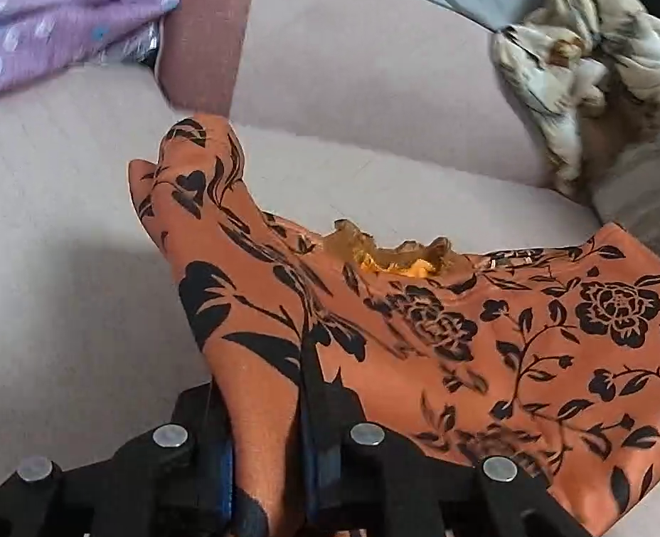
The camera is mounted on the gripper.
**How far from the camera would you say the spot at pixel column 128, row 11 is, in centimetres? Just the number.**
43.7

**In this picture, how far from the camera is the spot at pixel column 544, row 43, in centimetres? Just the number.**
65.5

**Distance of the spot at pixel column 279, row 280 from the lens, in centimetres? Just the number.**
13.0

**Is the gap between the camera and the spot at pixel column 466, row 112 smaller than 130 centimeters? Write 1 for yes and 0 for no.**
1

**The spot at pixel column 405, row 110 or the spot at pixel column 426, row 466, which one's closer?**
spot at pixel column 426, row 466

